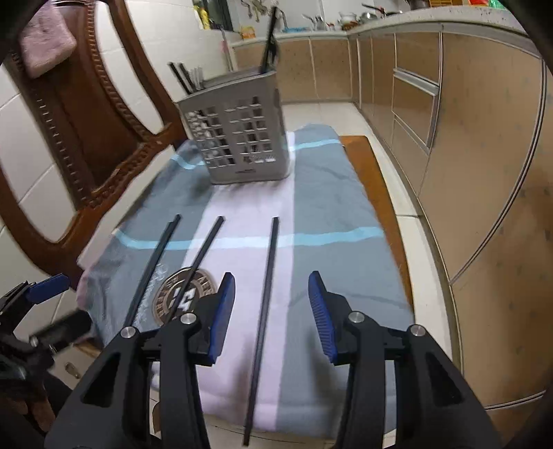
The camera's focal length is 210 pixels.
depth from camera for the surface at [357, 67]
In cm, please. Use a full sentence. Answer: Measured from the camera, the surface at [357, 67] is 135.3 cm away.
How far away does the surface at [240, 55] sit from the point where this was shot (cm)? Use a full sentence. Answer: The distance between the lens and the surface at [240, 55] is 164.3 cm.
camera to the surface at [174, 301] distance pls
In cm, please. Use a full sentence. Answer: The surface at [174, 301] sits 20.3 cm from the camera.
Checking: how far is the surface at [266, 381] from the surface at [259, 56] (cm)? Use a full sentence. Answer: The surface at [266, 381] and the surface at [259, 56] sit about 235.5 cm from each other.
Find the depth of the surface at [259, 56]. In cm, please. Use a full sentence. Answer: The distance between the lens and the surface at [259, 56] is 164.2 cm.
